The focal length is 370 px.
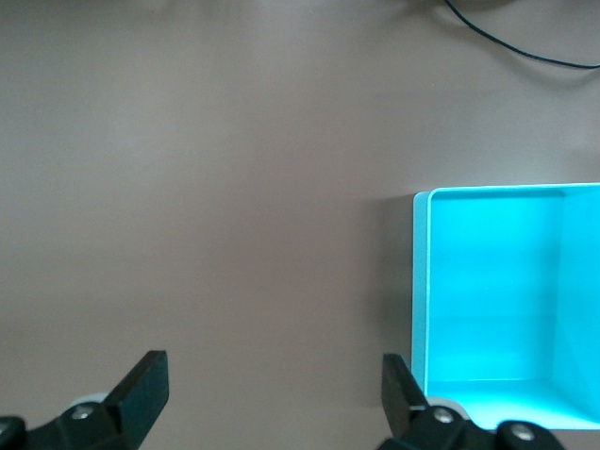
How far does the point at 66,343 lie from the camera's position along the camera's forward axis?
0.584 m

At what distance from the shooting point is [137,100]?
534mm

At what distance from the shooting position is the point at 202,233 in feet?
1.820

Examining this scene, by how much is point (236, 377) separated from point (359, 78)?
49.5 centimetres

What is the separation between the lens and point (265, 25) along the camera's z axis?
51.7cm

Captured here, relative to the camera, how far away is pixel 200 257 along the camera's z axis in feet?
1.836

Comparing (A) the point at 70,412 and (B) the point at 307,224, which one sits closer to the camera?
(A) the point at 70,412

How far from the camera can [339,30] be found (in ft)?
1.687

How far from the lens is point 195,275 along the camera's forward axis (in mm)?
563

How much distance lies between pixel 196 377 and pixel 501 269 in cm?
50.6

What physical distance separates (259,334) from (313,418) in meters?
0.166

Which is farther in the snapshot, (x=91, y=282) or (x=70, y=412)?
(x=91, y=282)

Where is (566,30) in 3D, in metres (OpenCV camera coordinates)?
(0.372, -0.271, 0.504)

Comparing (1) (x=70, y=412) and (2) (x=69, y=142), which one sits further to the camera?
(2) (x=69, y=142)

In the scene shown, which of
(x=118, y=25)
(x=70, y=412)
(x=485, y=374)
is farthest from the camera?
(x=485, y=374)

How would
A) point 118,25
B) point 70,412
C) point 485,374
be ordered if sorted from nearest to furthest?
point 70,412 → point 118,25 → point 485,374

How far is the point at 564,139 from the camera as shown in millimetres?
522

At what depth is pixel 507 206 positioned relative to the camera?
0.537 m

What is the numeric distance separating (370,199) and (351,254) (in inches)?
3.42

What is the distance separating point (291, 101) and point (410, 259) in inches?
11.56

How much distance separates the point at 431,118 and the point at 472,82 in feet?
0.247

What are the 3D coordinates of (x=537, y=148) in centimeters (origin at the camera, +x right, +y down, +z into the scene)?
(34.6, -11.1, 52.5)

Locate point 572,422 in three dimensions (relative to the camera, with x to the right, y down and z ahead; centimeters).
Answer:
(35.9, 26.0, 47.4)
